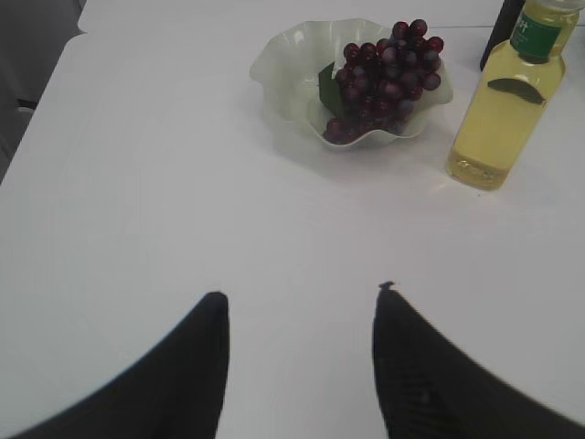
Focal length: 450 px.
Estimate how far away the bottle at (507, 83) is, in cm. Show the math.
True span ≈ 5.6 cm
Edge pixels: (484, 73), (548, 102)
Span in pixels = sqrt((548 - 484)^2 + (102 - 73)^2) = 70 px
Depth = focal length * true span / span in pixels = 450 * 5.6 / 70 = 36.0 cm
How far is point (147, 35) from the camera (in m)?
0.62
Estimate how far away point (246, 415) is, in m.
0.33
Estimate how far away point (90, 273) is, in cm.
39.5
